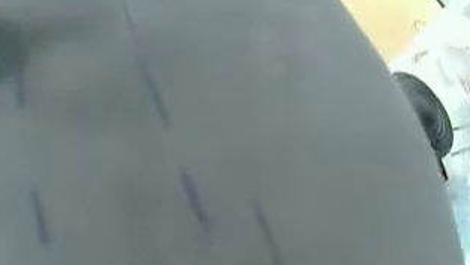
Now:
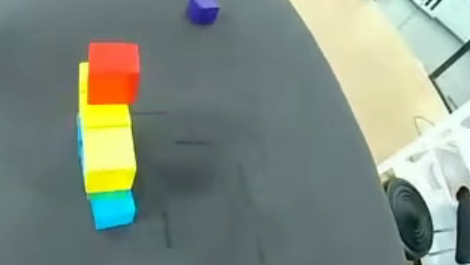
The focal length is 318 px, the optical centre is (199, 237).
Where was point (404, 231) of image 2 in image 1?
[424, 125]
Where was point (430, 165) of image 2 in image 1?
[437, 60]
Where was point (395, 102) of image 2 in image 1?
[392, 8]
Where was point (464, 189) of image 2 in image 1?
out of view
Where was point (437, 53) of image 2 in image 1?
out of view
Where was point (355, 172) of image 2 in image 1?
[307, 1]
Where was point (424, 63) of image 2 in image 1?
out of view
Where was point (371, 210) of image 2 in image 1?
[340, 39]
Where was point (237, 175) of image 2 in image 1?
[119, 13]
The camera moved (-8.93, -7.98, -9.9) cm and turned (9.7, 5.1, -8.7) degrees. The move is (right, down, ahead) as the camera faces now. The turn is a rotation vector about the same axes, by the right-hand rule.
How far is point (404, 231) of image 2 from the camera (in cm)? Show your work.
Match in image 1: (424, 125)
Lens distortion: too large to triangulate
Depth by eye ≈ 94.0 cm
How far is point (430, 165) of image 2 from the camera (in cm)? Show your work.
Match in image 1: (437, 60)
Lens distortion: too large to triangulate
Depth by eye ≈ 116.1 cm
